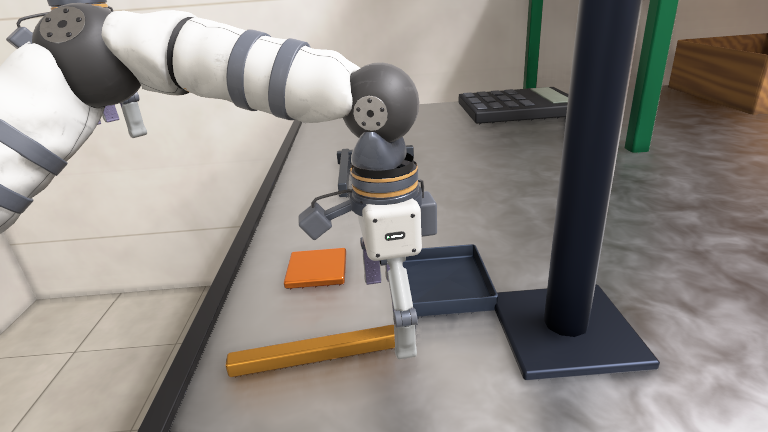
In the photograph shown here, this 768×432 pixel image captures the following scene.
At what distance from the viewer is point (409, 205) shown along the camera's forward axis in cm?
41.3

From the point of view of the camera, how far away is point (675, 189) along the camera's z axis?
84.8 cm

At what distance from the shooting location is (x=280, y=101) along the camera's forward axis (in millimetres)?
391

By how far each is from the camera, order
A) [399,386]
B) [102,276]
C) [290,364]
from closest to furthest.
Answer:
[399,386] → [290,364] → [102,276]

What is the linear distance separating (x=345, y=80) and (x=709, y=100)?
142.4cm

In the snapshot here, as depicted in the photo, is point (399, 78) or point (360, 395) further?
point (360, 395)

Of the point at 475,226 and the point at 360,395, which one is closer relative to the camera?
the point at 360,395

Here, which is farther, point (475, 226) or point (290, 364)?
point (475, 226)

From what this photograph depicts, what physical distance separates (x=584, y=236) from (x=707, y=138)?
2.844 feet

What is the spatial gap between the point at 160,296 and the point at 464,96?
163.8cm

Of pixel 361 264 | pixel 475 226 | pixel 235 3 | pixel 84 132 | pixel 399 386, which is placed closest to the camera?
pixel 84 132

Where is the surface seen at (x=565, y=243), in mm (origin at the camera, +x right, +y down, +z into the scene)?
(182, 28, 465)

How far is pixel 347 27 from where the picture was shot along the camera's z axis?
1.722m

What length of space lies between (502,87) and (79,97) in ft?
5.465

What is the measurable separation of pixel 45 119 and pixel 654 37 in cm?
102.0

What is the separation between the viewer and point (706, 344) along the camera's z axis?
500mm

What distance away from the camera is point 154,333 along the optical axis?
190.8 cm

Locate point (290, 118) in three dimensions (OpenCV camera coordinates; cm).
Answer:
(-8.4, -8.7, 41.4)

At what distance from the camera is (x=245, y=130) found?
187.7 cm

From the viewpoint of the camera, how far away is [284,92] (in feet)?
1.265

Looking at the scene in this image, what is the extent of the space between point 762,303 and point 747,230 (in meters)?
0.199

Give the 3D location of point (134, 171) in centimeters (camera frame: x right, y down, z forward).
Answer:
(-104.2, -18.6, 193.3)

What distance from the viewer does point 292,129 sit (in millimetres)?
1349
